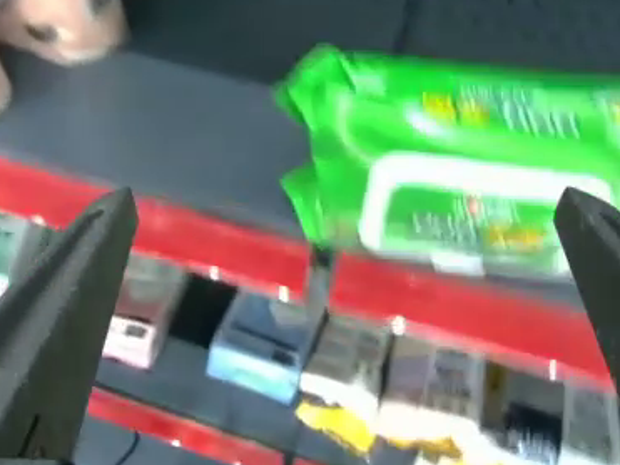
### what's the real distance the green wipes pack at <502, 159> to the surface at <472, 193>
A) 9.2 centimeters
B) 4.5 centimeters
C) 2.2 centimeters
C

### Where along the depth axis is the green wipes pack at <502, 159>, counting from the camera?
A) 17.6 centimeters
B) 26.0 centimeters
B

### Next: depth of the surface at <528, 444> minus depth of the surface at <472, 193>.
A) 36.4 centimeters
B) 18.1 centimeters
A

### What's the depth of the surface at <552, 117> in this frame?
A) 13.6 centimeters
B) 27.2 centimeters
B

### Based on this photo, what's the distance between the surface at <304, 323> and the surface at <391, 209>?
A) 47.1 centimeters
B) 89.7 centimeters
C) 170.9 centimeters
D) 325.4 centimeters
A

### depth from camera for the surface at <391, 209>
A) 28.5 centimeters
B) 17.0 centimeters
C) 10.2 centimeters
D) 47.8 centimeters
A

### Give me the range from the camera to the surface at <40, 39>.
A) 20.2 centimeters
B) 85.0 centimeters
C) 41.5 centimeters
C

